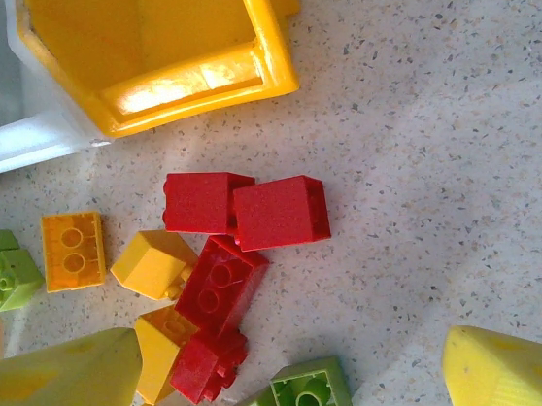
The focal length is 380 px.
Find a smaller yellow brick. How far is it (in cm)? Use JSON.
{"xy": [163, 331], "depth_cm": 20.6}
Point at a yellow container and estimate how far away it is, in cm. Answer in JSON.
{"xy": [151, 48], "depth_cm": 24.5}
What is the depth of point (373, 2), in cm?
19.9
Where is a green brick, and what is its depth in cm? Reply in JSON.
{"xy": [310, 390], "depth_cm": 18.1}
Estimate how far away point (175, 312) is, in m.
0.23
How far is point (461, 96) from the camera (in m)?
0.18
